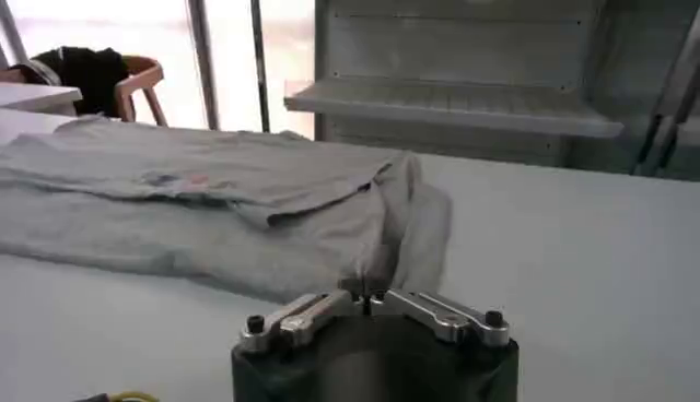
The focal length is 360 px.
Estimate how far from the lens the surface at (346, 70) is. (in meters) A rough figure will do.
1.35
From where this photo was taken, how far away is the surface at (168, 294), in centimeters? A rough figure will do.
24
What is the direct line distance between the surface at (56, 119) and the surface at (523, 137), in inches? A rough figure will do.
51
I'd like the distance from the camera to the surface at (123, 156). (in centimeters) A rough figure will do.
47
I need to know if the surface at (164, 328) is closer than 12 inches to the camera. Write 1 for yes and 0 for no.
1
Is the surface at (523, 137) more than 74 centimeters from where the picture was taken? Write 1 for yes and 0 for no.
1
